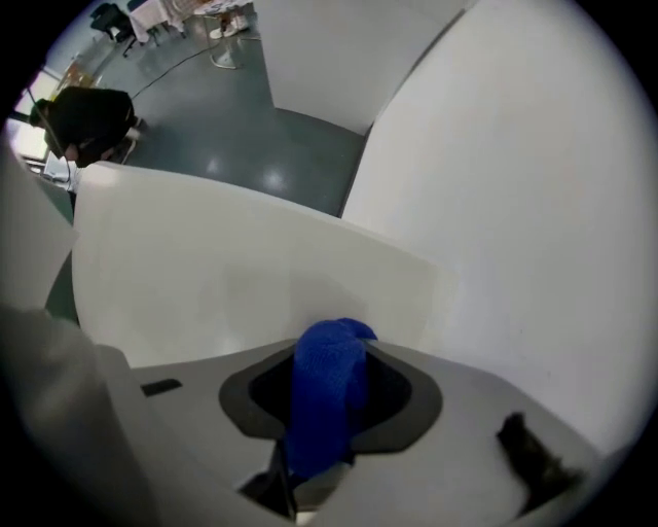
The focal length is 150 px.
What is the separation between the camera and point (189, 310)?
0.09 meters

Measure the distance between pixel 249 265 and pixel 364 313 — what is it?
0.298 ft

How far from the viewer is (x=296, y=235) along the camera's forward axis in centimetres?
10.0

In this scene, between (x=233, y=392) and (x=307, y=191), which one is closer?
(x=233, y=392)

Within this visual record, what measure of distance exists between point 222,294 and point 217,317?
1.9 centimetres

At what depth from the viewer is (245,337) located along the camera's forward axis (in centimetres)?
10.0

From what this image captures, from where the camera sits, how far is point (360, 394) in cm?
7.0

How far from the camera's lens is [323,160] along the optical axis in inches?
30.00

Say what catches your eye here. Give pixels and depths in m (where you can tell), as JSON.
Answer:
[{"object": "white wall panel", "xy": [514, 184]}, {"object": "blue cloth", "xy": [327, 403], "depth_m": 0.059}, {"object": "pale tabletop", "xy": [236, 283], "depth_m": 0.095}]

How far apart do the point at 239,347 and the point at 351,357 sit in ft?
0.28

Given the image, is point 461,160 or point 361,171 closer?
point 461,160

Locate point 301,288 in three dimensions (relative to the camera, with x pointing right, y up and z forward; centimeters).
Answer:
(-2.0, -1.8, 10.4)

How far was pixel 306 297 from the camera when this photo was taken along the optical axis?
106 millimetres

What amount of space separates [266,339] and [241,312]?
27mm

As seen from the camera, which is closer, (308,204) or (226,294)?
(226,294)

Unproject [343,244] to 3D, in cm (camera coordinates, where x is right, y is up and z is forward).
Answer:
(0.9, 1.3, 10.7)

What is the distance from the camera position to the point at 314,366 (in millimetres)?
70

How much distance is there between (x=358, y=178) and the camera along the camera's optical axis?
0.66 meters
